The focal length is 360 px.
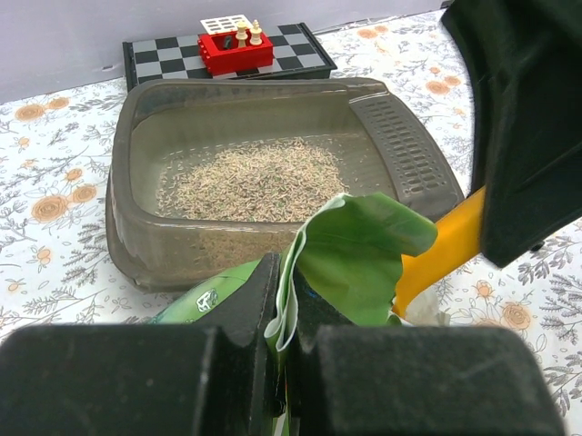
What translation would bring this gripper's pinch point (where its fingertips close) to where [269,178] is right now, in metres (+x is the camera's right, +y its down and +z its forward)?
(-0.016, -0.070, 0.285)

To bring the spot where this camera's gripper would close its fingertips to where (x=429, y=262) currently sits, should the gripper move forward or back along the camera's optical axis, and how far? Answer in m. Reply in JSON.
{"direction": "forward", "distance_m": 0.026}

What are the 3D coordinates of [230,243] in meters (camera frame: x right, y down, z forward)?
(-0.043, 0.018, 0.288)

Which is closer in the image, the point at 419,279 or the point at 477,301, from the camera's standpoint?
the point at 419,279

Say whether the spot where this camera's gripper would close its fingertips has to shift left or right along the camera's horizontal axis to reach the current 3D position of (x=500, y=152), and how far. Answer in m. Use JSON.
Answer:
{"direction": "right", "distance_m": 0.091}

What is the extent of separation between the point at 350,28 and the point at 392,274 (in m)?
0.697

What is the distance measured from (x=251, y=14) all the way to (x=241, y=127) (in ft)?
0.989

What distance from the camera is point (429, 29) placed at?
73.3 cm

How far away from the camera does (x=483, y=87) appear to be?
168mm

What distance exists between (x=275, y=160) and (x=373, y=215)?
0.338 metres

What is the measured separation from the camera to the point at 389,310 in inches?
6.63

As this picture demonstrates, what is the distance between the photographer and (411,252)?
0.527 ft

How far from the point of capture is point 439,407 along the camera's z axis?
2.9cm

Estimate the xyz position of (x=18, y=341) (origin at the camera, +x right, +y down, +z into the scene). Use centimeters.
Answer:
(-2.5, 1.1, 3.3)

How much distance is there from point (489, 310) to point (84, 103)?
612 mm

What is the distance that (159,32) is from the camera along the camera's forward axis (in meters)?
0.594

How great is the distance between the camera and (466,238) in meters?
0.166

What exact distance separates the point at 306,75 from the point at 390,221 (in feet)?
1.551

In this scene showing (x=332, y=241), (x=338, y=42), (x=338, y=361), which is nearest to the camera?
(x=338, y=361)

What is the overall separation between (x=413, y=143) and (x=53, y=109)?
513 millimetres

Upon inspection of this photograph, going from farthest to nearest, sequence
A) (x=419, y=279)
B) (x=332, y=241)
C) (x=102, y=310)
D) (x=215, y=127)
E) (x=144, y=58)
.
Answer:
1. (x=144, y=58)
2. (x=215, y=127)
3. (x=102, y=310)
4. (x=419, y=279)
5. (x=332, y=241)

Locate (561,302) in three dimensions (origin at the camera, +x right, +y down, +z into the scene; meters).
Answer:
(0.298, 0.087, 0.378)

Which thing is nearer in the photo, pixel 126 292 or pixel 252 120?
pixel 126 292

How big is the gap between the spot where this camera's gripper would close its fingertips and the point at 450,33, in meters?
0.140

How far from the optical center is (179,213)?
0.418m

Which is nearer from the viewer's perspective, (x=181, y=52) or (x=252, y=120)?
(x=252, y=120)

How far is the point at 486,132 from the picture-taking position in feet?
0.566
